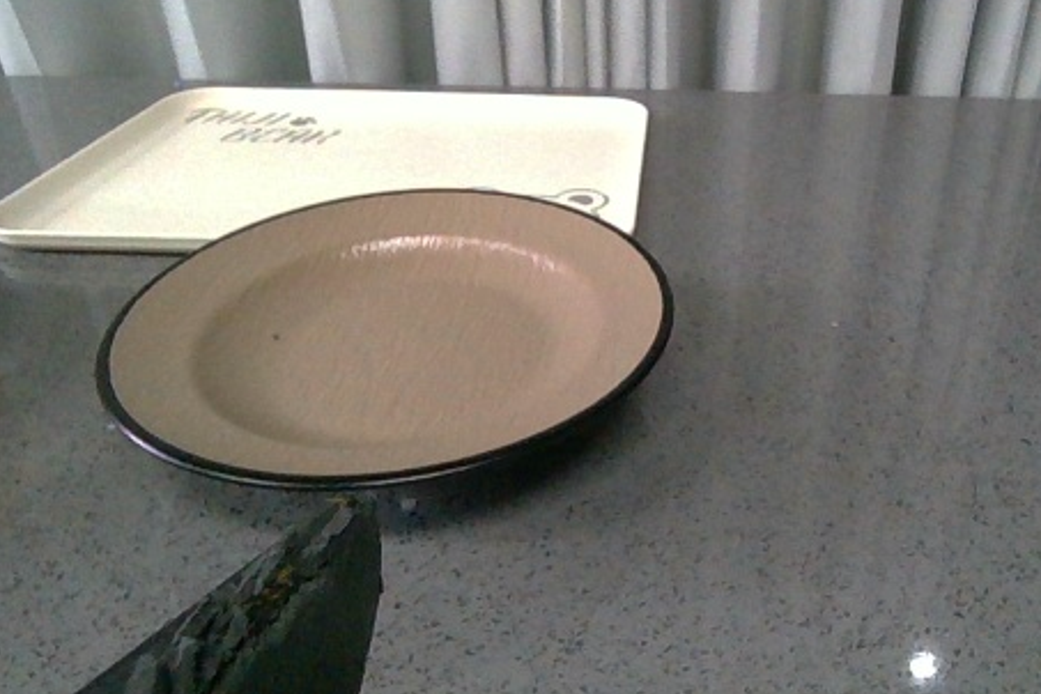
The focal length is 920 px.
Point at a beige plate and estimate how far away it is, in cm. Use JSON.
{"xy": [394, 338], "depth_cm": 41.5}
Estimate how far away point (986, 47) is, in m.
0.79
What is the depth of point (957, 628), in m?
0.30
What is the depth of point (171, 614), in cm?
29.7
